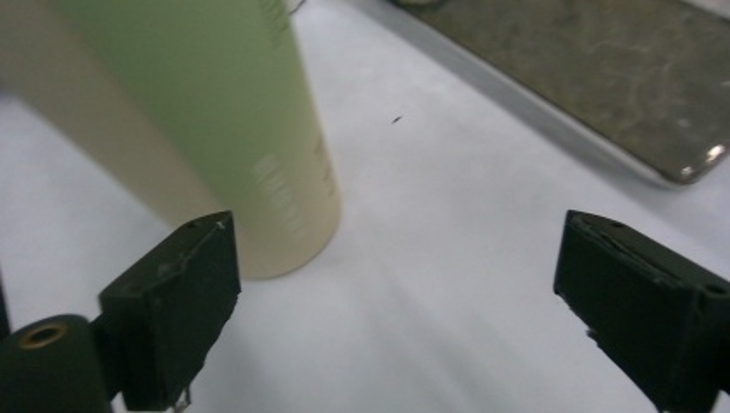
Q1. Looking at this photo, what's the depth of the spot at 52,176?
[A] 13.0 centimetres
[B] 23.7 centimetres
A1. [B]

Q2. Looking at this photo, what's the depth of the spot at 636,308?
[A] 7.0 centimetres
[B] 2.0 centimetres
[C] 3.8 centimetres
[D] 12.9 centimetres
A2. [A]

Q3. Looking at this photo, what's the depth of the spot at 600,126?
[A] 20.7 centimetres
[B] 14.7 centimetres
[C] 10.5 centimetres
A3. [A]

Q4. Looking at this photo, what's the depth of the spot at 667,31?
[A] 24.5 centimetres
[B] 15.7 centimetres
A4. [A]

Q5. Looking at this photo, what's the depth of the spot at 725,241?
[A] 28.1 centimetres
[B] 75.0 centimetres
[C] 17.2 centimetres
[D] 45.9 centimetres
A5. [C]

